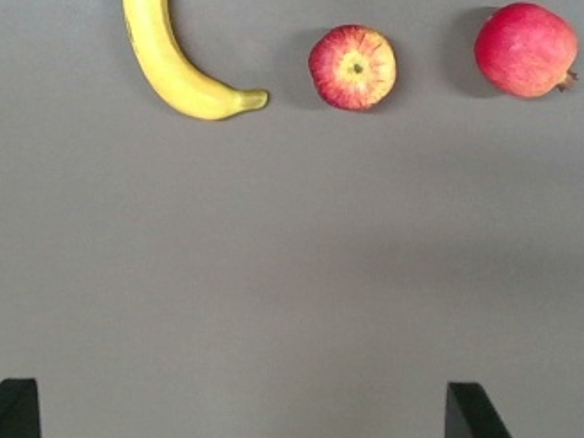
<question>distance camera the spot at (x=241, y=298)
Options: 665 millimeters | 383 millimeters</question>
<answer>665 millimeters</answer>
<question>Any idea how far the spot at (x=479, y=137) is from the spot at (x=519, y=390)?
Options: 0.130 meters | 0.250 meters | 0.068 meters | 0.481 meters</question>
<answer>0.250 meters</answer>
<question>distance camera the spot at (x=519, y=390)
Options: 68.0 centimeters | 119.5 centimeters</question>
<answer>68.0 centimeters</answer>
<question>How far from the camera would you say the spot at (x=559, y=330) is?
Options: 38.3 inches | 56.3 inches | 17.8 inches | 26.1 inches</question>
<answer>26.1 inches</answer>
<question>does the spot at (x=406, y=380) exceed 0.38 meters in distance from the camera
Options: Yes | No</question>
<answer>Yes</answer>
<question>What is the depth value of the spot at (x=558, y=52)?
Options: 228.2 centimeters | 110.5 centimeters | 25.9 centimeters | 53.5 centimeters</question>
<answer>53.5 centimeters</answer>
